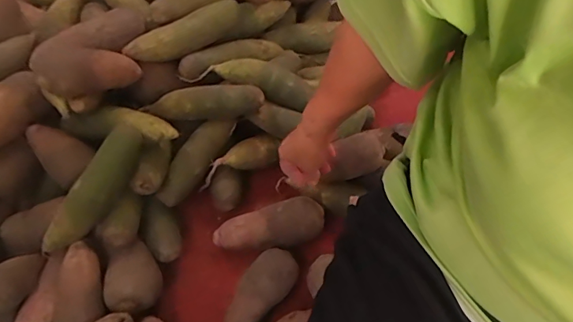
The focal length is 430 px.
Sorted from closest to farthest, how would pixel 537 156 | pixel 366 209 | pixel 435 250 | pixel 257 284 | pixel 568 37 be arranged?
pixel 568 37 < pixel 537 156 < pixel 435 250 < pixel 366 209 < pixel 257 284

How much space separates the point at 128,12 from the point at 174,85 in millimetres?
130

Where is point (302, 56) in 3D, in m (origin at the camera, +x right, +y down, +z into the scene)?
(0.037, -0.212, 0.886)

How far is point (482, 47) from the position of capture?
23.2 cm

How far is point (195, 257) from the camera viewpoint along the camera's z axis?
2.391ft

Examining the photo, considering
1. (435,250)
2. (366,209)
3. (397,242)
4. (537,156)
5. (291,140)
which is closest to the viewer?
(537,156)

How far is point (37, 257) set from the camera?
0.680 meters

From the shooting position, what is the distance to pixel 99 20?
2.335 feet

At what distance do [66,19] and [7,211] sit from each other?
0.343 m

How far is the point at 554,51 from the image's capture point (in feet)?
0.570

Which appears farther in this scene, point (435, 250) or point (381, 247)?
point (381, 247)

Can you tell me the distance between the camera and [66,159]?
2.266ft

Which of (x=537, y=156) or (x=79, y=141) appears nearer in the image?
(x=537, y=156)

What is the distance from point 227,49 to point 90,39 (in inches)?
8.19

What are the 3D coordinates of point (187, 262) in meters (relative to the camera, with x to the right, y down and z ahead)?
(-0.162, 0.170, 0.723)

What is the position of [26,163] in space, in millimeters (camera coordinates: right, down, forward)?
(-408, 5, 731)

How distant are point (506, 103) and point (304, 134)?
35.2 cm

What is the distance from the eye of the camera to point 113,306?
2.103 feet

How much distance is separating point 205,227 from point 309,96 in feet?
0.948

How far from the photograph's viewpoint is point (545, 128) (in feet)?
0.631

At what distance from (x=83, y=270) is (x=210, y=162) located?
24.7 centimetres

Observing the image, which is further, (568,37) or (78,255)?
(78,255)

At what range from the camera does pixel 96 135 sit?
72.3 centimetres
